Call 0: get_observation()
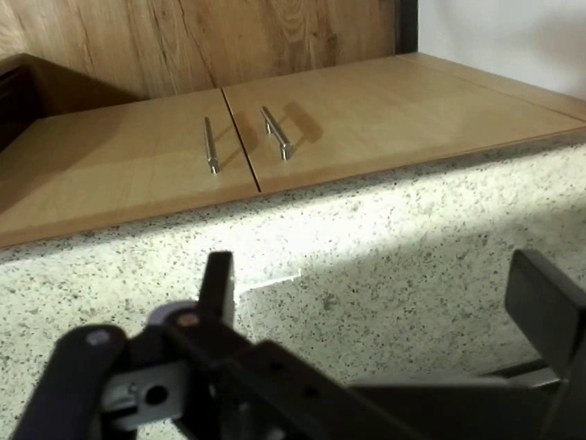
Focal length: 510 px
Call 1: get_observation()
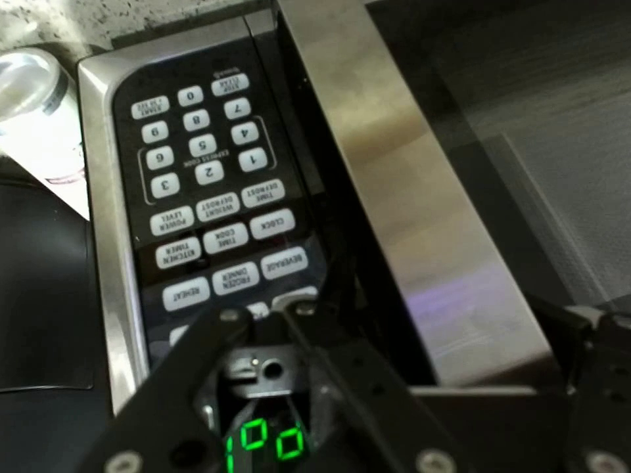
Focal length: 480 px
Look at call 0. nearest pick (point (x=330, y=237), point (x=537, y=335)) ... point (x=537, y=335)
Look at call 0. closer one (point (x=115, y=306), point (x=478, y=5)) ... point (x=115, y=306)
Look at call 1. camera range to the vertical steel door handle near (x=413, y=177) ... 151 mm
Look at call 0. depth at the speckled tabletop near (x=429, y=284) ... 505 mm
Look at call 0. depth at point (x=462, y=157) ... 478 mm
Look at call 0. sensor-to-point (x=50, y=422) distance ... 83 mm
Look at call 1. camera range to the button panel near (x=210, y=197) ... 197 mm
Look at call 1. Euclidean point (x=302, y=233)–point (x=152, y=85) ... 105 mm
